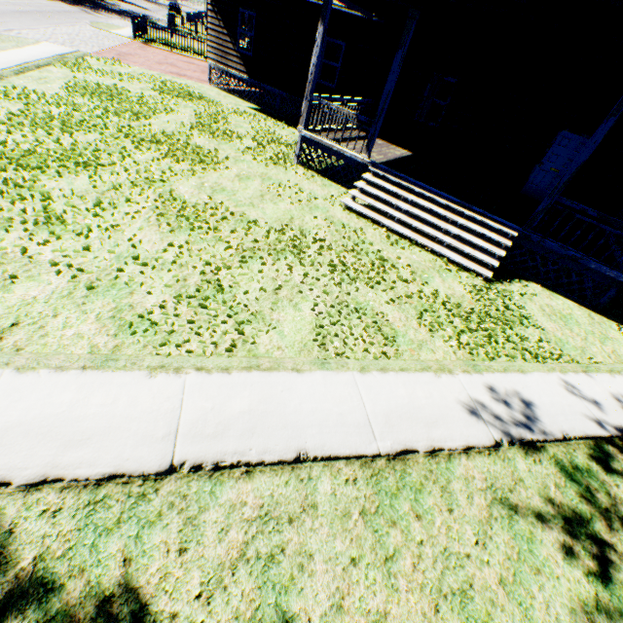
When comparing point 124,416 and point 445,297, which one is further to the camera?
point 445,297

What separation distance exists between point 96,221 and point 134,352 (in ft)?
10.9

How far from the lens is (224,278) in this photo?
5.40 metres

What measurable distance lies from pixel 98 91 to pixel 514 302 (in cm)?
1537

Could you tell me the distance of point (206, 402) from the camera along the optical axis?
3.57 meters

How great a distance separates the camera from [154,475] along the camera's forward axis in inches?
115

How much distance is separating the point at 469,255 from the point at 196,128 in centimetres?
1019

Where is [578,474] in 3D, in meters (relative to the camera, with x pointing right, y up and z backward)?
(3.52, -2.14, -4.10)

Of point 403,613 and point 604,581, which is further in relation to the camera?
point 604,581

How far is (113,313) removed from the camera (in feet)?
14.1

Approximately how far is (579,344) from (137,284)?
346 inches

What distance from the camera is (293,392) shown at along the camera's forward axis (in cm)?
395

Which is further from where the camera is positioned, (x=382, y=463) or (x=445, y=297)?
(x=445, y=297)

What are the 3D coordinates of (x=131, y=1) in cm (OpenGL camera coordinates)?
(-3189, 5505, -5531)

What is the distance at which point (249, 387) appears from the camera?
3850 mm

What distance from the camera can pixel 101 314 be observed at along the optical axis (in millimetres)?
4227

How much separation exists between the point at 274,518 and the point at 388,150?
488 inches

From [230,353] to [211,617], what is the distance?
8.59ft

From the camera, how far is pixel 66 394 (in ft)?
10.7

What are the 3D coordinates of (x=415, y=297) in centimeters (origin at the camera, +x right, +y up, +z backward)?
(216, 29, -650)

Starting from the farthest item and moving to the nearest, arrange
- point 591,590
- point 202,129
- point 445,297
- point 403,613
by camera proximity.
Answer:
1. point 202,129
2. point 445,297
3. point 591,590
4. point 403,613

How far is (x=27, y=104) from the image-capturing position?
8875 mm

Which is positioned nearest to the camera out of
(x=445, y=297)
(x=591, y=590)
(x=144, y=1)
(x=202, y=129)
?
(x=591, y=590)
